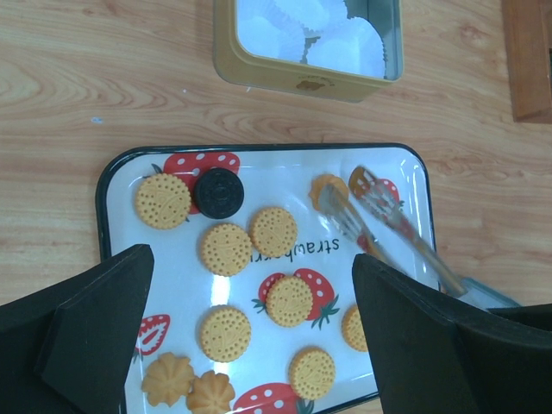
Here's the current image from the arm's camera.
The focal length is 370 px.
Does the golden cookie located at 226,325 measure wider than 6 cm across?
no
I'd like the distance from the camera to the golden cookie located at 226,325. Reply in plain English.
The depth is 33.0 cm.
